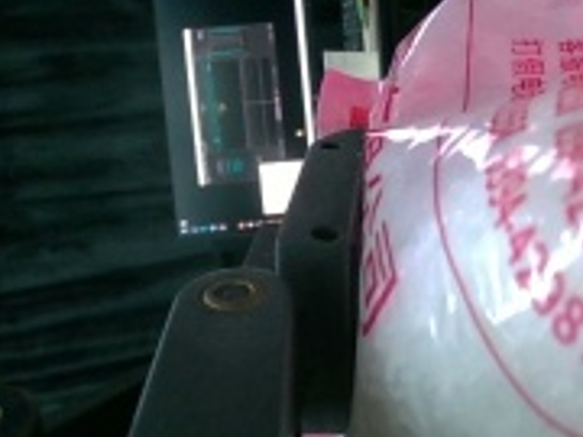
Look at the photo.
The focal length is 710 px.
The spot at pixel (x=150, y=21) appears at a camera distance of 2441 mm.
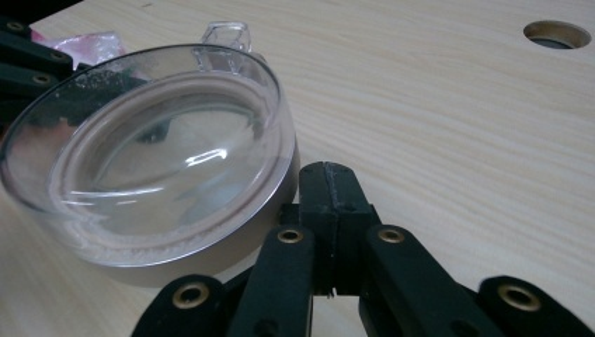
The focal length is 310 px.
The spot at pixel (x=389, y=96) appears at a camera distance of 241 mm.
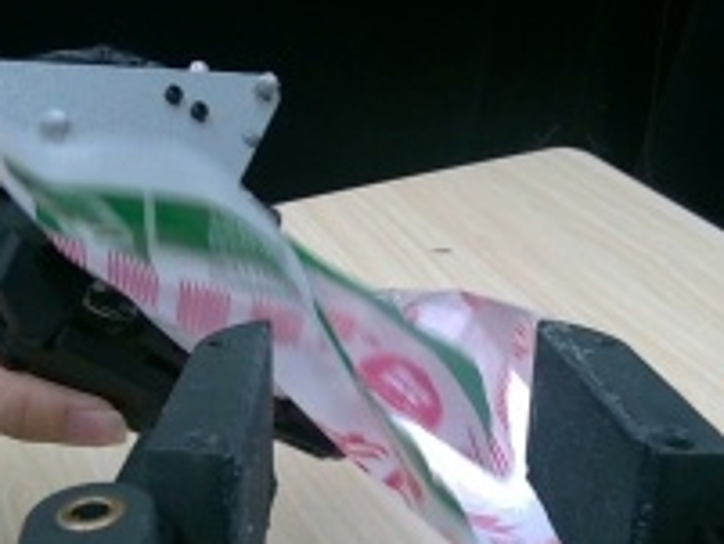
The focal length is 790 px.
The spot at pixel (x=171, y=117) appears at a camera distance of 182 mm.
